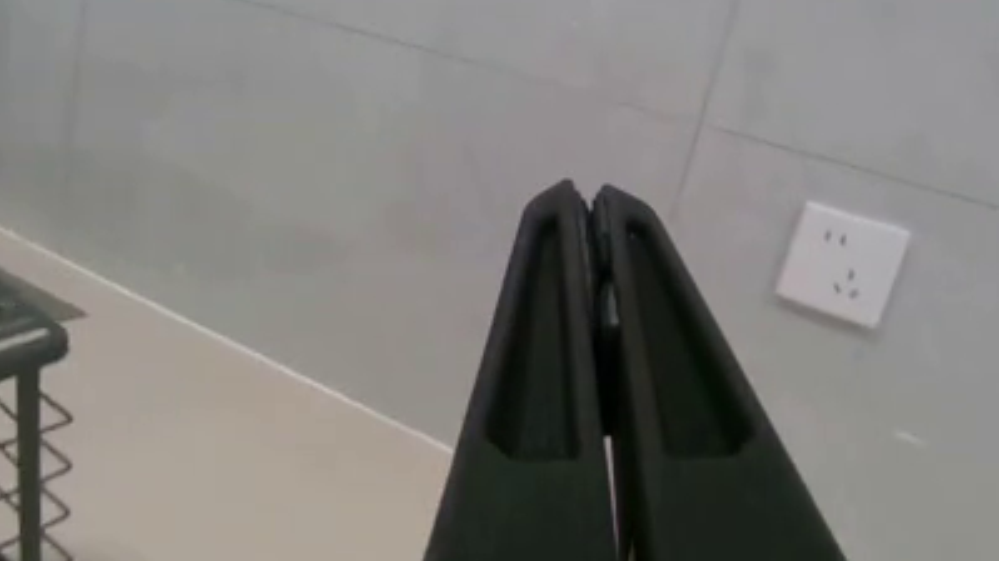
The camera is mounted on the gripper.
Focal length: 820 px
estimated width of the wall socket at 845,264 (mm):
91
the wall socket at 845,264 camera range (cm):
67.8
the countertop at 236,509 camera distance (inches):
23.6
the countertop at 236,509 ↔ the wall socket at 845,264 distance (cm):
51.6
